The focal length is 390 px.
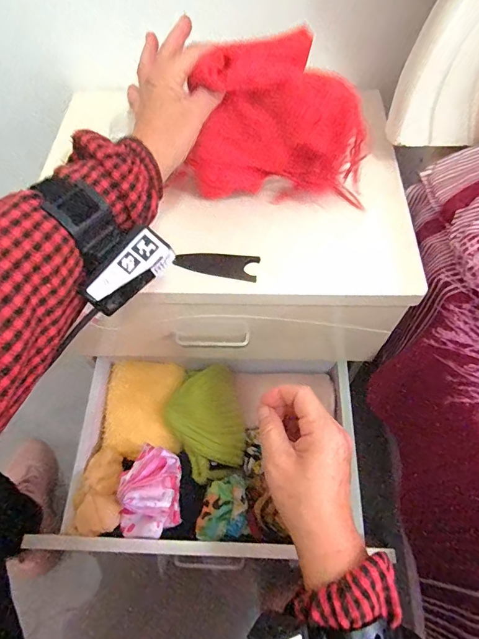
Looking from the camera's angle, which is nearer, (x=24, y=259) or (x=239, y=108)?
(x=24, y=259)

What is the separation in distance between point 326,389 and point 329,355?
0.057 metres

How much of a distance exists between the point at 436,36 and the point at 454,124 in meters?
0.097

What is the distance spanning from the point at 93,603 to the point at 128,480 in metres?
0.387

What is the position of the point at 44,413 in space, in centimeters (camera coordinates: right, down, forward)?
(-38.1, 18.3, 77.0)

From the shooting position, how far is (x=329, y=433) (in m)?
0.285

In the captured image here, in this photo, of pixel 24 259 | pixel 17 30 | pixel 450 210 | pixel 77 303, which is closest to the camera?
pixel 24 259

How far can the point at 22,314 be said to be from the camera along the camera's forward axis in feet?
0.784

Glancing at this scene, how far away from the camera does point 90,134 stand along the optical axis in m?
0.284

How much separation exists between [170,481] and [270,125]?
1.548 feet

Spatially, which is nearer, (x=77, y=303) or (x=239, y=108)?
(x=77, y=303)

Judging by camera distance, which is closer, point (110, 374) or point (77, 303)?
point (77, 303)

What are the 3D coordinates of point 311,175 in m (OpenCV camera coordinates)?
(0.080, -0.160, 0.437)

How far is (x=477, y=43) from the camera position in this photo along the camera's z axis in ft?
1.332

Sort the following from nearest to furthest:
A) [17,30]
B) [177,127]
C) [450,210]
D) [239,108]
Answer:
1. [177,127]
2. [239,108]
3. [450,210]
4. [17,30]

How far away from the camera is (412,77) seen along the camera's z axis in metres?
0.439

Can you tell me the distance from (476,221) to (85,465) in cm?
59.7

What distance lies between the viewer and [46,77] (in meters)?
0.578

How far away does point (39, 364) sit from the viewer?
268mm

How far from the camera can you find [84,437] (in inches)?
23.73

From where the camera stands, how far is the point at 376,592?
252 millimetres

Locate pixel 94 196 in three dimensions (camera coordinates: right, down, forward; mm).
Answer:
(-102, -86, 277)

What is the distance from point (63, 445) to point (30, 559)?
0.214m
